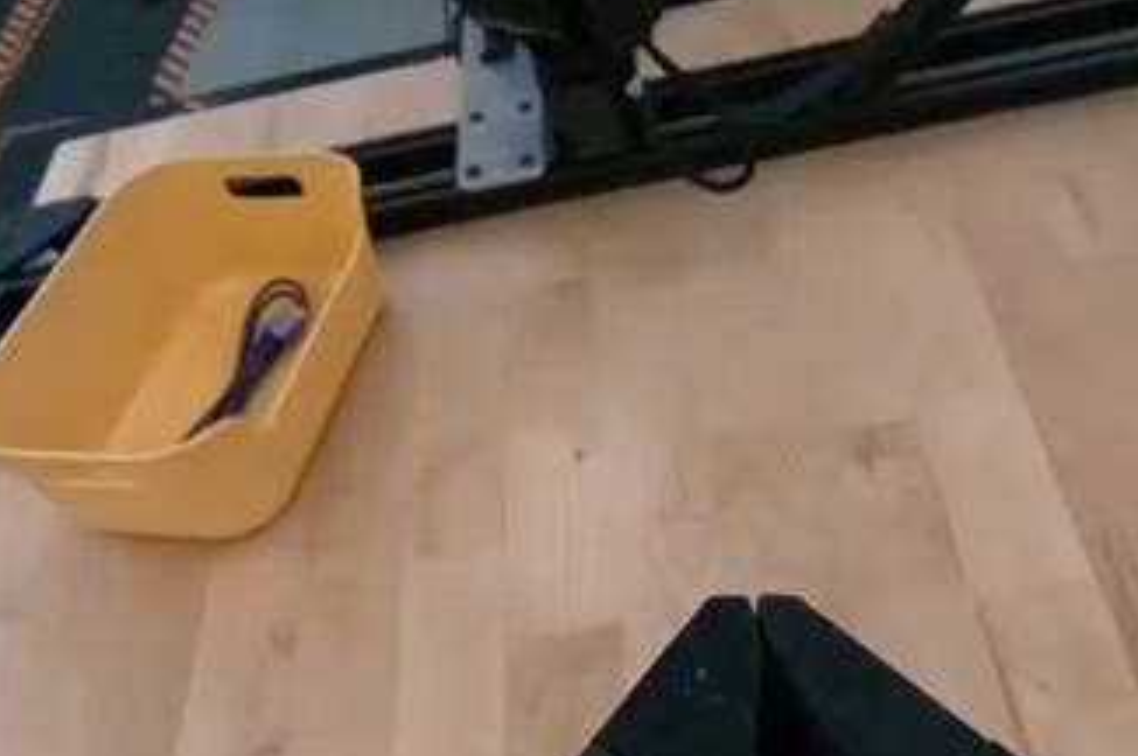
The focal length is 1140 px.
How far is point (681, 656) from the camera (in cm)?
9.1
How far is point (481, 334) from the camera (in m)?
0.580
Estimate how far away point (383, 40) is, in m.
2.389
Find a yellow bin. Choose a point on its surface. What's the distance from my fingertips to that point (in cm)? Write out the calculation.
Where the fingertips would meet: at (751, 666), depth ≈ 11.0 cm
Yellow bin: at (103, 372), depth ≈ 57.7 cm
Ahead = object depth - fingertip depth = 57.7 - 11.0 = 46.7 cm
Right of the fingertips ≈ -28.7 cm
Down from the fingertips ≈ -6.8 cm
Straight-line distance = sqrt(ahead^2 + right^2 + down^2) = sqrt(46.7^2 + (-28.7)^2 + (-6.8)^2) = 55.2 cm
